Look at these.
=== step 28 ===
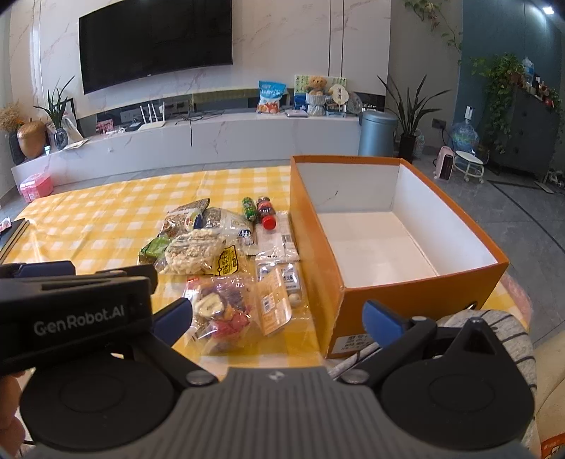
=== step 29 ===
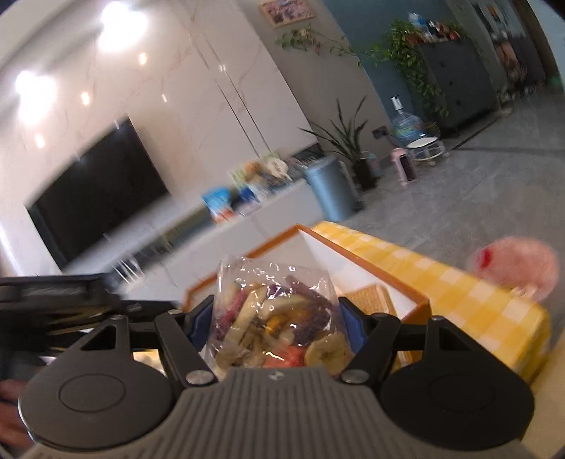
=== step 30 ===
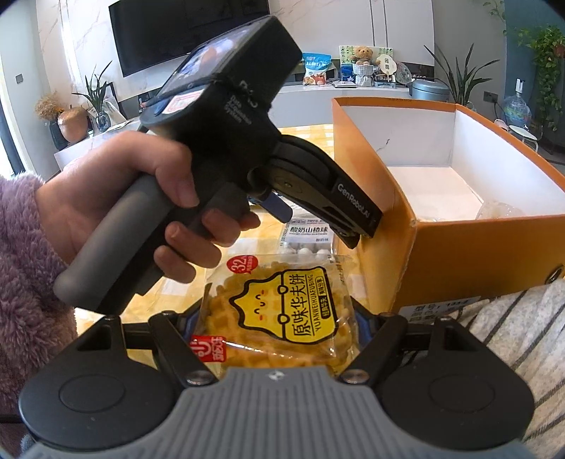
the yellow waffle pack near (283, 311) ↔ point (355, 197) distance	0.077 metres
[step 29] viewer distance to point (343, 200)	1.584 metres
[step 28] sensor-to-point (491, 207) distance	1.302 metres
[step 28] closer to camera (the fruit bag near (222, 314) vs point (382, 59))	The fruit bag near (222, 314)
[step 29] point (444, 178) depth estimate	1.373 metres
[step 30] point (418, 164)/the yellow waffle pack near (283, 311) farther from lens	Point (418, 164)
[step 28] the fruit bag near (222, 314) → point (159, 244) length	0.177 metres
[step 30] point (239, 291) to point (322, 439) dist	0.088 metres
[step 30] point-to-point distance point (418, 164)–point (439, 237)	0.315 metres
